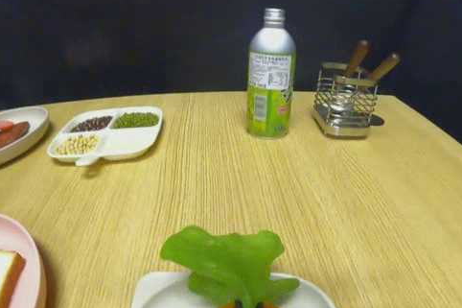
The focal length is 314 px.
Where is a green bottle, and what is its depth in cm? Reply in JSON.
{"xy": [270, 78], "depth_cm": 40.9}
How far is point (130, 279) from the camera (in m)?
0.234
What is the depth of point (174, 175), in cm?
38.0
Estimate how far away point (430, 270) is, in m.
0.232
